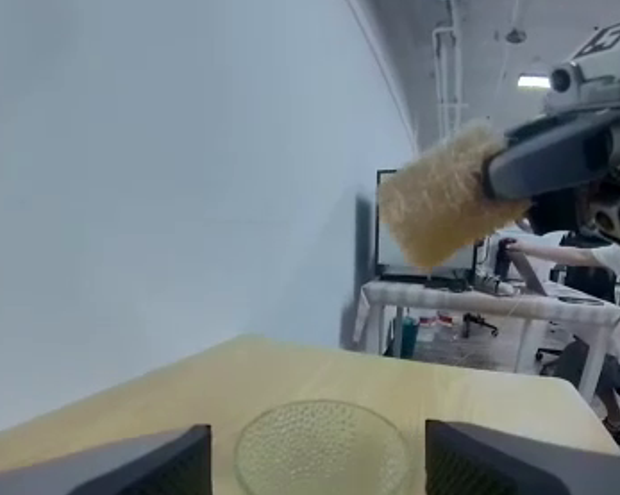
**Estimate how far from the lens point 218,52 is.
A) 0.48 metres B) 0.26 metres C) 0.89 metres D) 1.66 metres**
A) 0.48 metres

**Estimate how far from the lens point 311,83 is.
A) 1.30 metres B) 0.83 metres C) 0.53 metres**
B) 0.83 metres

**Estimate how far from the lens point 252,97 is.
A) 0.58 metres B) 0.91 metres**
A) 0.58 metres

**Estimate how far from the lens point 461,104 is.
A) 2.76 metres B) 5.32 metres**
A) 2.76 metres

